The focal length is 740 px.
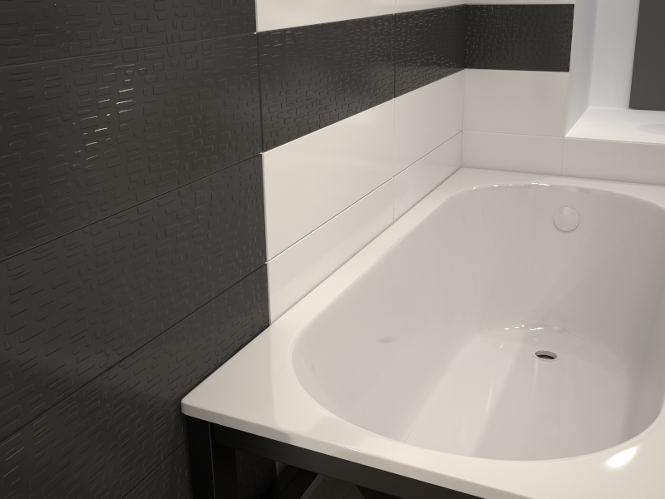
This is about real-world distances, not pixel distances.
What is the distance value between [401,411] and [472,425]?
0.86ft

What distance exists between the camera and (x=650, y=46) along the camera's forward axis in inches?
144

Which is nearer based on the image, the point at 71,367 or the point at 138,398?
the point at 71,367

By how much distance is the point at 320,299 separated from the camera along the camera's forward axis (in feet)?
6.70

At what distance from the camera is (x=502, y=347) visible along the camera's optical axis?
3121 mm

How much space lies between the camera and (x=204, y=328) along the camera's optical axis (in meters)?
1.63

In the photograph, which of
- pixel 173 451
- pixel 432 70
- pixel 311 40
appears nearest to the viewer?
pixel 173 451

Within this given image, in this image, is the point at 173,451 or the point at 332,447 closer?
the point at 332,447

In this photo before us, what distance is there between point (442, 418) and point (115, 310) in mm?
1567

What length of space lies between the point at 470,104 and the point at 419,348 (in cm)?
123

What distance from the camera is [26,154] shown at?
111 centimetres

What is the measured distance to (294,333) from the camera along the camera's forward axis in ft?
6.09

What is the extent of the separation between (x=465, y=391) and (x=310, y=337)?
3.54ft

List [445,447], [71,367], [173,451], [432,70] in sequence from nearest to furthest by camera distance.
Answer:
[71,367] < [173,451] < [445,447] < [432,70]

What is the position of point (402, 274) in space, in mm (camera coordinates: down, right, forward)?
(85, 239, 2516)

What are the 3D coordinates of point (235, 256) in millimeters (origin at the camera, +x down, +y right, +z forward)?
(16, -224, 1708)

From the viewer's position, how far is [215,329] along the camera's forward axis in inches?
65.9

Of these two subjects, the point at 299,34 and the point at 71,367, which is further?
the point at 299,34

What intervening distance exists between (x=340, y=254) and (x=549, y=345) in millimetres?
1297

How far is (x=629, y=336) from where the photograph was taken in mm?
2960

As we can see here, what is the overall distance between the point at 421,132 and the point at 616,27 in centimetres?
157

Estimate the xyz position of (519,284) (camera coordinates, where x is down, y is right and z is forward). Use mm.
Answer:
(153, 815, 3242)

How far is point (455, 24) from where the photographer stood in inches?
120
